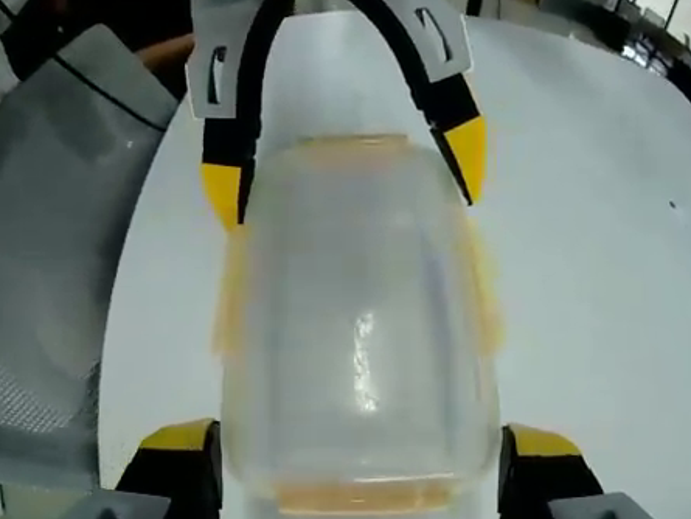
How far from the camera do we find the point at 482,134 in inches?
5.20

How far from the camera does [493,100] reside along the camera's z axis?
1.047 ft

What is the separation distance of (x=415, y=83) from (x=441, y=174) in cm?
5.9

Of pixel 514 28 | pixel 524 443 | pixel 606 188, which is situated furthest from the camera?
pixel 514 28

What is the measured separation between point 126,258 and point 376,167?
8.70 inches

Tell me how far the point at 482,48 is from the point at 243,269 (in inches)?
19.29

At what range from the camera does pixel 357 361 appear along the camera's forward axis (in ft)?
0.410

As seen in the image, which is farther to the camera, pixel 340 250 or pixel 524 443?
pixel 340 250

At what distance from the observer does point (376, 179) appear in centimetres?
16.5

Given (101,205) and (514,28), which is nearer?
(101,205)

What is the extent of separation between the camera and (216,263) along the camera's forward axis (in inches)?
8.99

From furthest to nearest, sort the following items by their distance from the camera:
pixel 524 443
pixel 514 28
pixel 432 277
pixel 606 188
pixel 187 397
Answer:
pixel 514 28, pixel 606 188, pixel 187 397, pixel 432 277, pixel 524 443

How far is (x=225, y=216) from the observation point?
0.158 meters

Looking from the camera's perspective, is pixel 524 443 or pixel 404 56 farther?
pixel 404 56

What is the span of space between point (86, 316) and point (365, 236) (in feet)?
0.849

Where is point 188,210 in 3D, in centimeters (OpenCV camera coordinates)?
(-13.4, -4.4, 25.7)

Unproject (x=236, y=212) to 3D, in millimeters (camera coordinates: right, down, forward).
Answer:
(-54, -24, 156)

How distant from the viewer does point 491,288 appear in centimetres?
20.6

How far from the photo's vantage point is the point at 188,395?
181mm

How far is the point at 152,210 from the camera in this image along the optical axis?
26.3 cm

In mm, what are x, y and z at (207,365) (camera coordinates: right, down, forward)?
(-89, 67, 190)

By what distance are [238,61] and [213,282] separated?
6.00 inches
